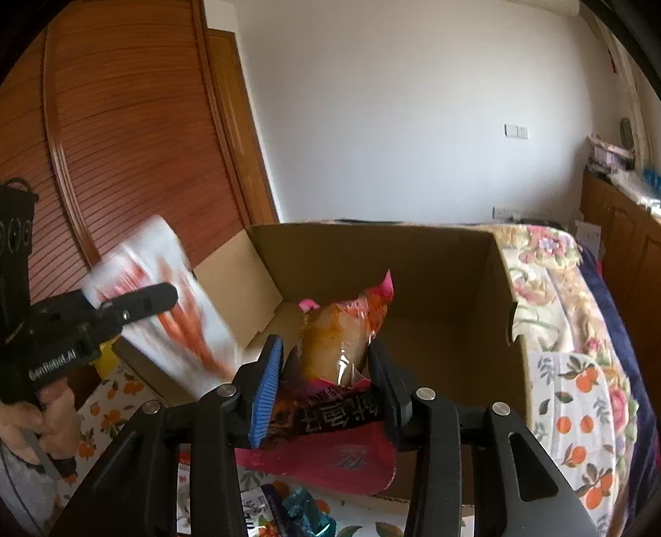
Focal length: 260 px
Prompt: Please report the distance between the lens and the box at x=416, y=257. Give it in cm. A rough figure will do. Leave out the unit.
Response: 26

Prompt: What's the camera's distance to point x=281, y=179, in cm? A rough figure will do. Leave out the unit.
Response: 213

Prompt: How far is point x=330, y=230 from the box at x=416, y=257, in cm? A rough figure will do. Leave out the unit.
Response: 10

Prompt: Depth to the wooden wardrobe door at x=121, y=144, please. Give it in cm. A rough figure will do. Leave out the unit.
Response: 55

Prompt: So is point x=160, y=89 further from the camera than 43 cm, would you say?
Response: yes

